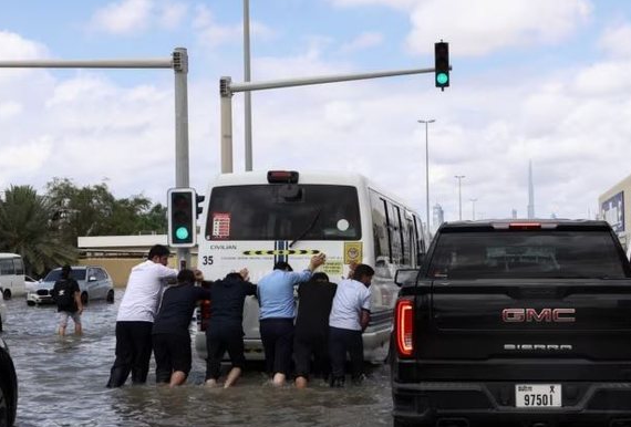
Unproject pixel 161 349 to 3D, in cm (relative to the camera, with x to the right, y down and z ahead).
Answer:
(-183, 161, 1268)

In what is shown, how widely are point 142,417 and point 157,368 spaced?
98.2 inches

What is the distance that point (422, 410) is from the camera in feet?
24.5

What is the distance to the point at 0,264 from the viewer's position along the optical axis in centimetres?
4173

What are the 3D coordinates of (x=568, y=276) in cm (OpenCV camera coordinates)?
(194, 48, 802)

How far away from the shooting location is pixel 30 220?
2569 inches

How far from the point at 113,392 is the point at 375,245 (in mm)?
4136

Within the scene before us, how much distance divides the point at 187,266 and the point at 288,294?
3.48 m

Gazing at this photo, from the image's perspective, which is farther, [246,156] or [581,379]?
[246,156]

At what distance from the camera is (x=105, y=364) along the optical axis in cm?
1630

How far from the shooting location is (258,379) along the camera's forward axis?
1360 cm

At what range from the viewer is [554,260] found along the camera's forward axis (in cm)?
811

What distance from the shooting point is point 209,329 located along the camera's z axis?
1240 centimetres

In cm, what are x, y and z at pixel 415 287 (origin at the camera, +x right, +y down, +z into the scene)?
(72, 53, 751)

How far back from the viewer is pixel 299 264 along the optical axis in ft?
45.5

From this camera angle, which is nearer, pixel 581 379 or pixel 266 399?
pixel 581 379

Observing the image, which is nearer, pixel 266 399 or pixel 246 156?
pixel 266 399

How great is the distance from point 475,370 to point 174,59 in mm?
12102

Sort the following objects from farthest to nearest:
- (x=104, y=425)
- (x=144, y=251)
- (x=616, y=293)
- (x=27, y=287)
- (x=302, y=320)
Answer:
(x=144, y=251), (x=27, y=287), (x=302, y=320), (x=104, y=425), (x=616, y=293)

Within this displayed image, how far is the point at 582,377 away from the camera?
7.28m

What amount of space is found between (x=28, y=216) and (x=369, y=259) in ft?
179

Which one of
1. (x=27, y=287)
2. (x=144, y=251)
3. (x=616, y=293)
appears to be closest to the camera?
(x=616, y=293)

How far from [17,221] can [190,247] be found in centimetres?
5174
